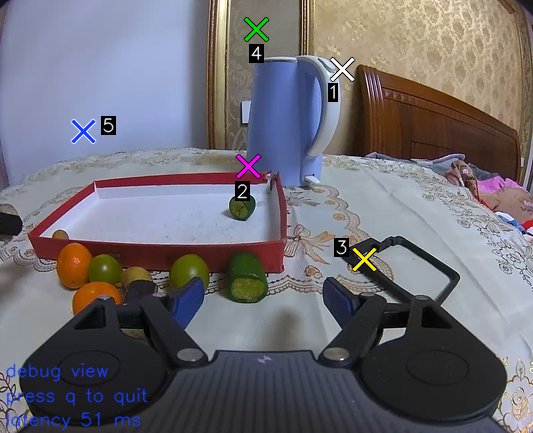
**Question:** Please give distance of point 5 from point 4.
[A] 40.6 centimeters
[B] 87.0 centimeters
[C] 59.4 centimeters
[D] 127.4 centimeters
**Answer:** B

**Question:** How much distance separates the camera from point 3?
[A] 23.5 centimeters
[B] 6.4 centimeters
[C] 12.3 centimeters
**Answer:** A

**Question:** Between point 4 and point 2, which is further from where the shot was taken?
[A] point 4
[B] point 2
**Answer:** A

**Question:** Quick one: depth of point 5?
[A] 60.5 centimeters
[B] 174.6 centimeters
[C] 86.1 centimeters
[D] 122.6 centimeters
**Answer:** C

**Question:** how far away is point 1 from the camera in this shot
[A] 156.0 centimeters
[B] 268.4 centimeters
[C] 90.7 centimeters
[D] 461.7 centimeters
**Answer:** C

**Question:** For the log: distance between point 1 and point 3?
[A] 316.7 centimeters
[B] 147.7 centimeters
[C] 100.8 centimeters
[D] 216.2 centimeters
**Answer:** C

